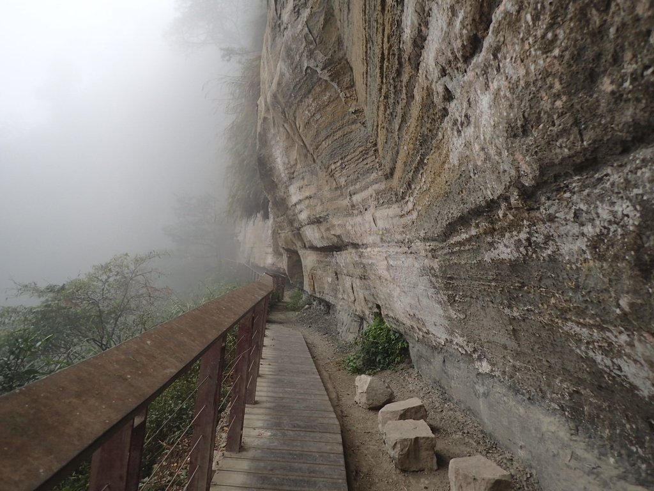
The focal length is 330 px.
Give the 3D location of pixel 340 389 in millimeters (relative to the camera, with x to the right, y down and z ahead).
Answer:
(176, 1929, 4445)

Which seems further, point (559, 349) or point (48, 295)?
point (48, 295)

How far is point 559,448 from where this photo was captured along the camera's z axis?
6.70 feet

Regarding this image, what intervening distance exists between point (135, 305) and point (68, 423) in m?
12.2

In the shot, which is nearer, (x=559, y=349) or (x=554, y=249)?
(x=554, y=249)

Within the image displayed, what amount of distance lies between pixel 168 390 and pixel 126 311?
6.81 metres

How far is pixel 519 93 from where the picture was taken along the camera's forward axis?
1.30 metres

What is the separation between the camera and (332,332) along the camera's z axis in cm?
798

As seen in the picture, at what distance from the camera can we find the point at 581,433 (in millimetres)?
1911

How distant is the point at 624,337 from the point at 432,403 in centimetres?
272

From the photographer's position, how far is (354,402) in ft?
13.0

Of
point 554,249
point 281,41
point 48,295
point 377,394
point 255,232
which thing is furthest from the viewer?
point 255,232

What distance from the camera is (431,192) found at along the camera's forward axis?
8.39 ft

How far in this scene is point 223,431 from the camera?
10.4ft

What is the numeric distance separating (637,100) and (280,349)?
5.67 metres

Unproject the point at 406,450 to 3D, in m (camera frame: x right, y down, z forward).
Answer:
(0.63, 1.61, 2.60)

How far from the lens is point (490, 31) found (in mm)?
1364

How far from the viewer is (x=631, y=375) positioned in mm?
1412

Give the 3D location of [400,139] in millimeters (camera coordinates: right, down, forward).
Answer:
(638, -923, 2885)

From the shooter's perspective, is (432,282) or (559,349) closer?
(559,349)

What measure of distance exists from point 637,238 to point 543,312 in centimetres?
81

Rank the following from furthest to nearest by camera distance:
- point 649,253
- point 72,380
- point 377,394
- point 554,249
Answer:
point 377,394
point 554,249
point 649,253
point 72,380

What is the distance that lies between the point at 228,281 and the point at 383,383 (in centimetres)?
2012
